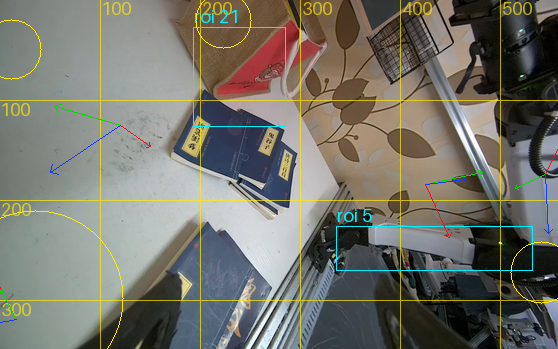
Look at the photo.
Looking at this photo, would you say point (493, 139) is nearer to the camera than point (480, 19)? nope
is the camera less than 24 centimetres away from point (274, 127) nope
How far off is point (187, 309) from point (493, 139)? 82.4 centimetres
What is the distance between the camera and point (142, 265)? 27.9 centimetres
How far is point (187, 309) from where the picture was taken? 27.5 centimetres
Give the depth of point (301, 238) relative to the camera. 52.6 centimetres
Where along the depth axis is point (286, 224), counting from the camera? 50.3 centimetres
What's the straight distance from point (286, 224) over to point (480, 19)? 47.6 centimetres
